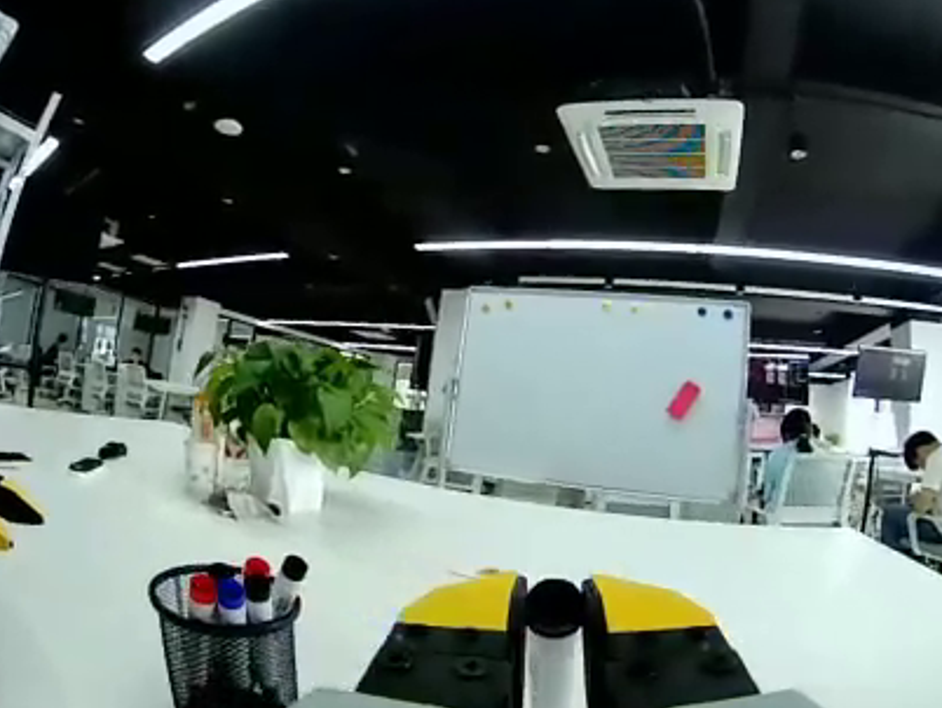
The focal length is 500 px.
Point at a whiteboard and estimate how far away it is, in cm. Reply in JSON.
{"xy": [570, 378], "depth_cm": 148.9}
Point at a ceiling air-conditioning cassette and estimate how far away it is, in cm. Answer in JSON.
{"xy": [647, 144], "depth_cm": 251.3}
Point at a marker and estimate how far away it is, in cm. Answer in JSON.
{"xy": [294, 568], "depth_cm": 21.5}
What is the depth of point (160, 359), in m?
4.842
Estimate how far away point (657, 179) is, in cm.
289.0
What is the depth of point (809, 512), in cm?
230.4
